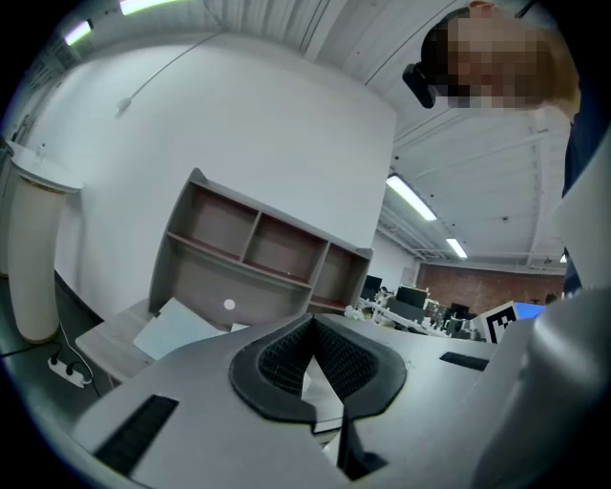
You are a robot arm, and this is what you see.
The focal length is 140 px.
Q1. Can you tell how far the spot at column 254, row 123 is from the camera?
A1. 14 inches

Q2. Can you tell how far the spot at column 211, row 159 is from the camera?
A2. 13 inches

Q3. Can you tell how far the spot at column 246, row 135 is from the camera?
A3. 14 inches

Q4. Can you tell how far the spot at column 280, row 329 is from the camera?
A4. 3 inches

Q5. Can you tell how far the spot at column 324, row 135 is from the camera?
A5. 17 inches

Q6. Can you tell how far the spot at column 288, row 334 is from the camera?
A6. 3 inches

